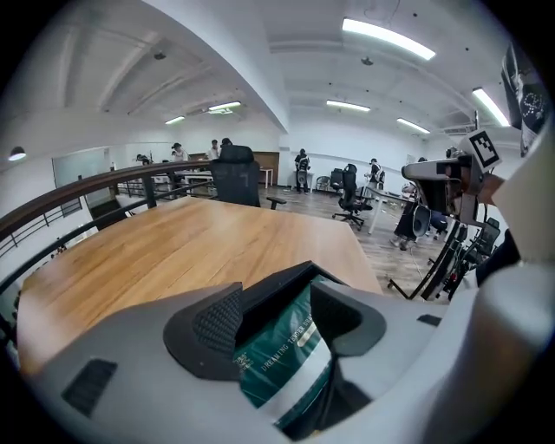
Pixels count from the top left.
Which lies at the greater depth: pixel (239, 214) or pixel (312, 199)? Tell me briefly. Answer: Pixel (312, 199) is further away.
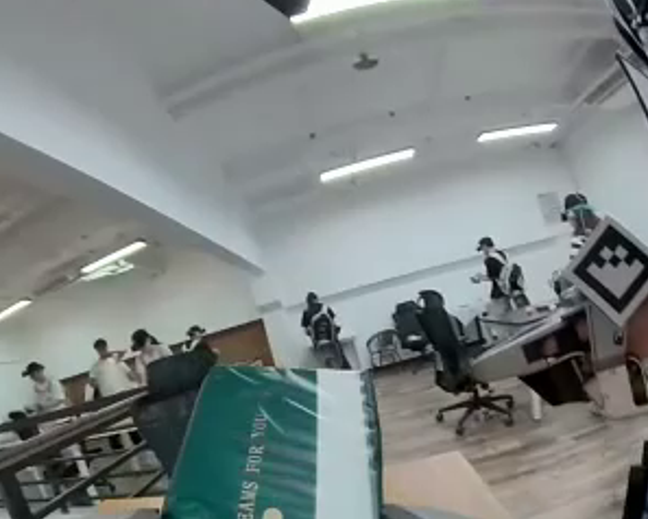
Which lies at the greater depth: pixel (219, 286) or pixel (450, 493)? Tell me briefly. Answer: Pixel (219, 286) is further away.
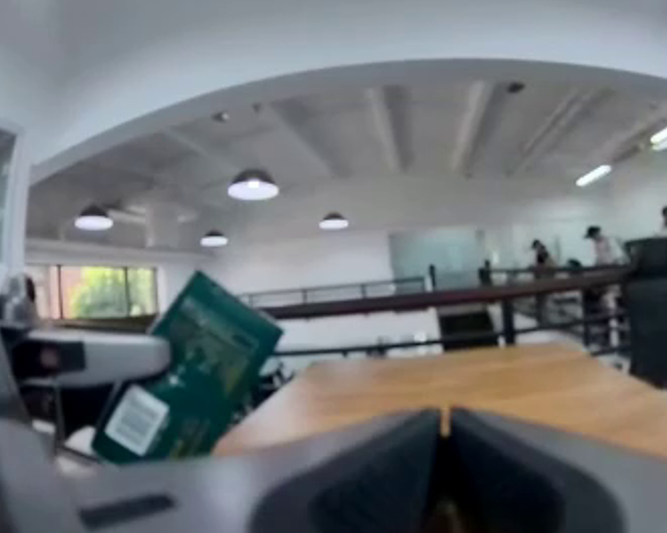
Which lies at the greater depth: pixel (215, 132) or pixel (538, 366)? Tell me briefly. Answer: Pixel (215, 132) is further away.
